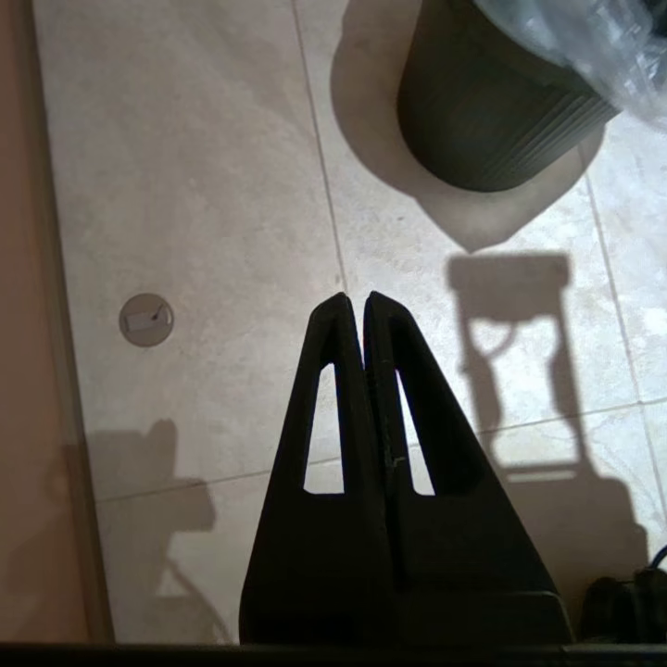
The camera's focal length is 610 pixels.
The width across the small round floor plate works out to 6 cm.
The small round floor plate is at a depth of 66 cm.
